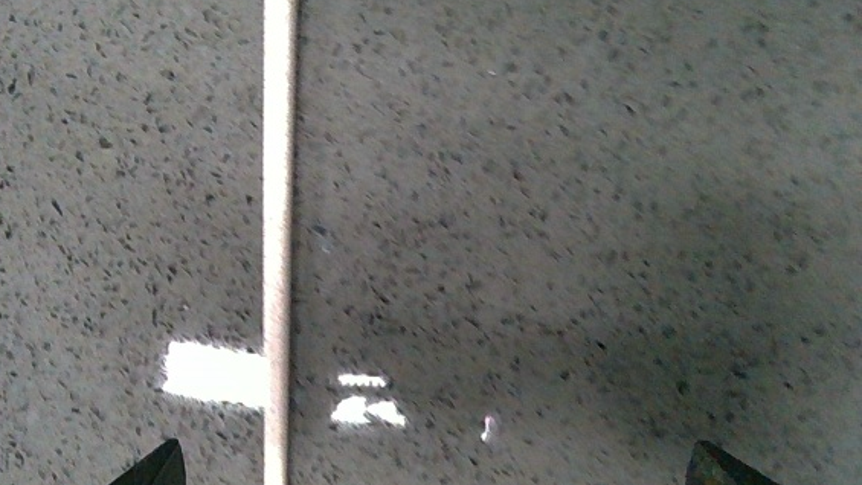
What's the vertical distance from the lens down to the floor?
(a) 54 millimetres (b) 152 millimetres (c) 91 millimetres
b
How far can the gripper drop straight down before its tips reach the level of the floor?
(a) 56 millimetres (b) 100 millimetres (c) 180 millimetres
a
